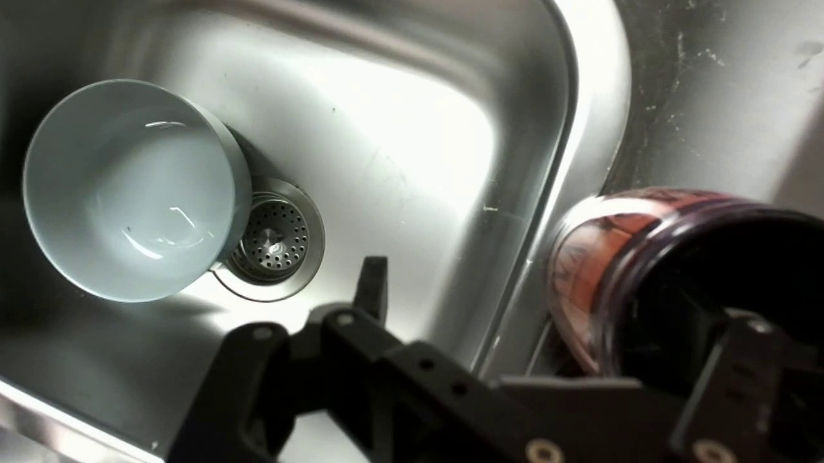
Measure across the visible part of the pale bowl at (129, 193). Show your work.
Physical size ≈ 17.8 cm
Edge pixels: (43, 253), (220, 122)
Size in the image = √((220 - 43)² + (253 - 122)²) = 220 px
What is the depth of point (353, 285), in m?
0.432
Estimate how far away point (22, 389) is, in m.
0.315
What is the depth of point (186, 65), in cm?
43.8
